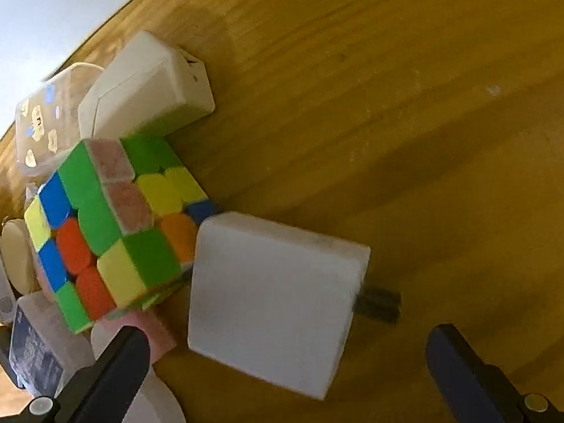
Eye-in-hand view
1. If the colourful cube at (114, 223) were slid to the white block at (275, 290), which way would it move in the image, down or up?
Down.
2. Is the white block at (275, 290) too wide to be grasped by fingers that can open only to 1 inch?
Yes.
3. To get the colourful cube at (114, 223) over to the white block at (275, 290), would it have to go right or left in the image?
Right.
